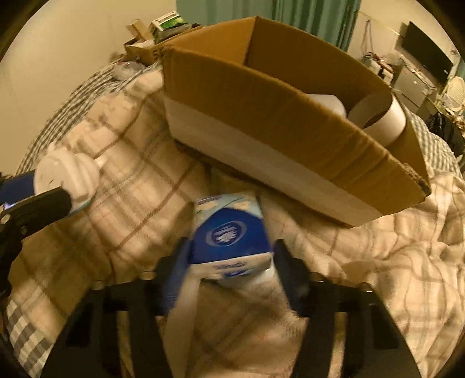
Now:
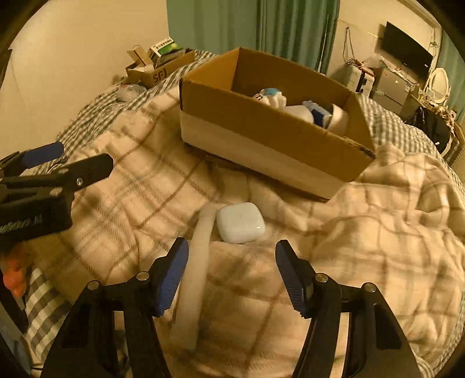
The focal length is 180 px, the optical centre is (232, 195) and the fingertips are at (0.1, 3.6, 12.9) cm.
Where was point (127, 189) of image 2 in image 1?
[99, 201]
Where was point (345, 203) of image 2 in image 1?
[372, 230]
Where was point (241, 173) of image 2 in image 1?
[248, 185]
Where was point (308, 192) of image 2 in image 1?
[332, 217]
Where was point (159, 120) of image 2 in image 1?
[144, 105]
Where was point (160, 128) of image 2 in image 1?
[145, 116]
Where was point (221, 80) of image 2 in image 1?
[229, 54]
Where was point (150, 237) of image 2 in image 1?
[128, 264]
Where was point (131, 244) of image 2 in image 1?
[106, 275]
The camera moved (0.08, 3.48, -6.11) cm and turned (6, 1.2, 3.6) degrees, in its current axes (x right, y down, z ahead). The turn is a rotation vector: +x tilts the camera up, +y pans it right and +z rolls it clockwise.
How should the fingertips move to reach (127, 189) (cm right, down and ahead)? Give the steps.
In image 1: (99, 201)
Lens distortion: too large to triangulate
Estimated depth ≈ 19.6 cm
Right of the camera ≈ -13.0 cm
Down from the camera ≈ -0.7 cm
From the fingertips = (right, down, depth) − fingertips = (-13.0, -0.7, 19.6) − (0.1, 3.6, 12.9) = (-13.1, -4.3, 6.7) cm
Between the fingers? no
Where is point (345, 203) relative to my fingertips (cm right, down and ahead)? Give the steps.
In image 1: (372, 230)
Lens distortion: too large to triangulate
Estimated depth ≈ 21.0 cm
Right of the camera ≈ 15.4 cm
Down from the camera ≈ 1.1 cm
From the fingertips = (right, down, depth) − fingertips = (15.4, 1.1, 21.0) − (0.1, 3.6, 12.9) = (15.3, -2.5, 8.1) cm
Between the fingers? no
